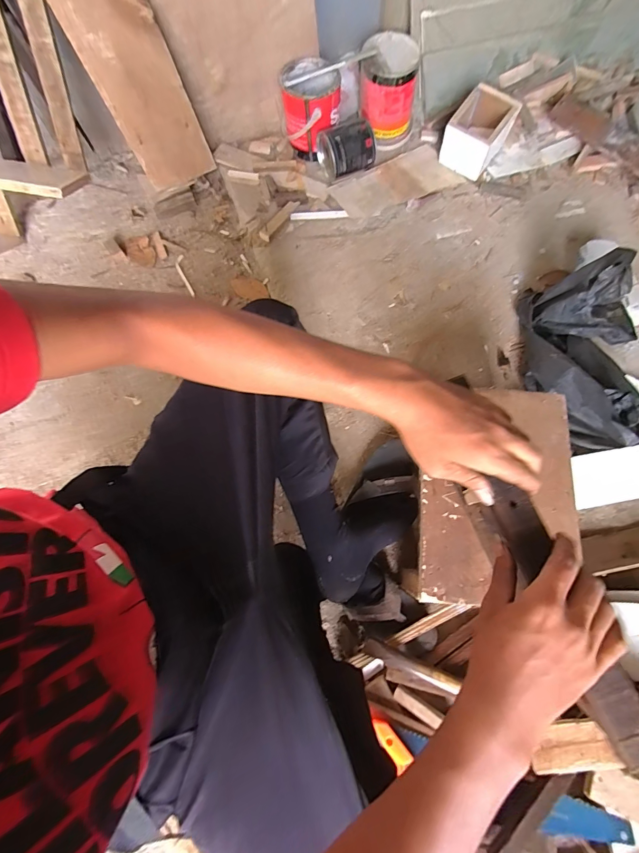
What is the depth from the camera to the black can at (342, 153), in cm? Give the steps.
Opposite edges: (317, 158), (374, 139)
Real size across the view ≈ 15.8 cm
Size in pixels = sqrt((374 - 317)^2 + (158 - 139)^2) = 60 px
Focal length ≈ 360 px
Depth = focal length * real size / size in pixels = 360 * 15.8 / 60 = 94.8 cm
